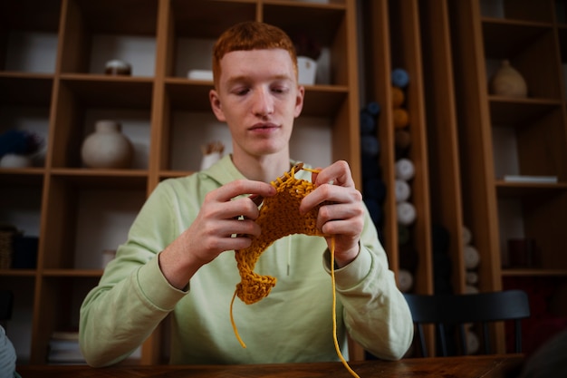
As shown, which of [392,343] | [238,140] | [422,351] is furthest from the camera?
[422,351]

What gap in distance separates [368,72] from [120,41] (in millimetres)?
1326

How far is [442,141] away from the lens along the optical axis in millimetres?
2121

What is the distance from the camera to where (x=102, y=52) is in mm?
2217

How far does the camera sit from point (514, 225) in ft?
7.64

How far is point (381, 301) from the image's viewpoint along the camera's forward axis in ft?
2.62

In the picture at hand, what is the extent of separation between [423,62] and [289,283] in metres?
1.74

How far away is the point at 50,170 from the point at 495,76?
2.15m

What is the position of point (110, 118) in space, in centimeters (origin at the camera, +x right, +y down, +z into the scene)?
(-87, -36, 216)

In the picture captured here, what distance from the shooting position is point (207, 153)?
1946 mm

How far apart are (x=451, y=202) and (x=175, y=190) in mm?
1398

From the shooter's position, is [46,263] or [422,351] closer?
[422,351]

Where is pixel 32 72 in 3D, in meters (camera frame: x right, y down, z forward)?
(-1.26, -0.58, 2.14)

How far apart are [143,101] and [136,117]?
0.14 metres

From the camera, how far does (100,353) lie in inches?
30.7

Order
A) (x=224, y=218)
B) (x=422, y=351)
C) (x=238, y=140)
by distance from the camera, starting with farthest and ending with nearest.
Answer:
(x=422, y=351), (x=238, y=140), (x=224, y=218)

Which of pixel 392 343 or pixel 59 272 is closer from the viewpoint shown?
pixel 392 343

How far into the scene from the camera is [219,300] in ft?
3.28

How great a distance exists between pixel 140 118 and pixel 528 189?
1.94 metres

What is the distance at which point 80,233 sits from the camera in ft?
6.80

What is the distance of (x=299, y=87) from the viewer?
113 cm

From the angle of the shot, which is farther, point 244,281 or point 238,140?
point 238,140

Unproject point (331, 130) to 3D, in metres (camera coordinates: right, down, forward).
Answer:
(0.25, -0.31, 2.28)
